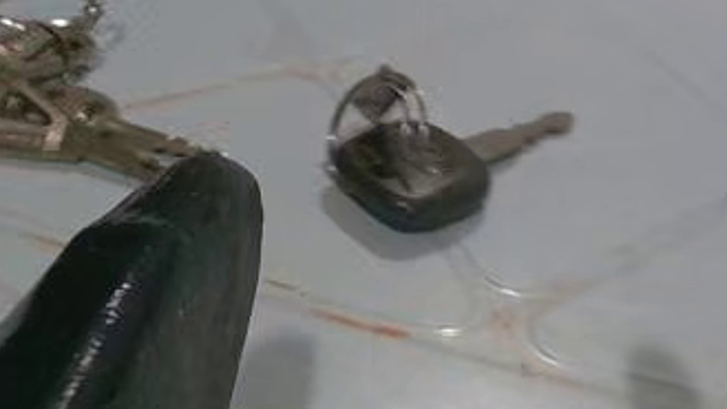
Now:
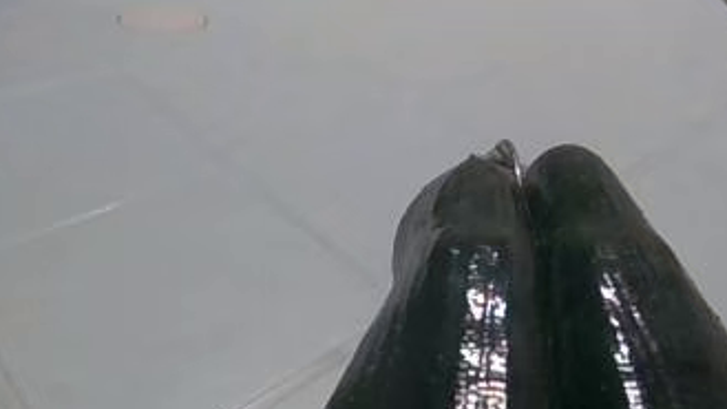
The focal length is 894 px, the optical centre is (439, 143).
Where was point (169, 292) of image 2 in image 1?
[544, 113]
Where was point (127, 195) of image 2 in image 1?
[478, 15]
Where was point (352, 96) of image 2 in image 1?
out of view
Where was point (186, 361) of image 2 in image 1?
[578, 182]
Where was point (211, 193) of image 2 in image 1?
[562, 24]
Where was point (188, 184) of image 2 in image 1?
[538, 12]
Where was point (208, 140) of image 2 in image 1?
out of view
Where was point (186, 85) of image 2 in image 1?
out of view
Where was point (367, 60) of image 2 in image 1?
out of view
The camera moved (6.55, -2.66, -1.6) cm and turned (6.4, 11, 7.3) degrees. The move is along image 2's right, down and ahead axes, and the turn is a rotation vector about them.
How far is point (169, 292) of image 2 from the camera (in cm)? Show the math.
In image 1: (544, 113)
Lens distortion: small
Without the rotation = (544, 113) rotated by (-6.4, -11, -7.3) degrees = (374, 211)
Shift in x = 374 − 169 = 205 px
Pixels from centre = 374 − 439 = -65 px
Depth = (focal length × move right − pixels from centre × move ahead) ÷ shift = (894 × 6.55 − (-65) × (-1.6)) ÷ 205 = (5855.7 − 104) ÷ 205 = 5751.7 ÷ 205 = 28.1 cm
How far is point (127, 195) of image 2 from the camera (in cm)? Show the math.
In image 1: (478, 15)
Lens distortion: small
Without the rotation = (478, 15) rotated by (-6.4, -11, -7.3) degrees = (296, 122)
Shift in x = 296 − 127 = 169 px
Pixels from centre = 296 − 439 = -143 px
Depth = (focal length × move right − pixels from centre × move ahead) ÷ shift = (894 × 6.55 − (-143) × (-1.6)) ÷ 169 = (5855.7 − 228.8) ÷ 169 = 5626.9 ÷ 169 = 33.3 cm
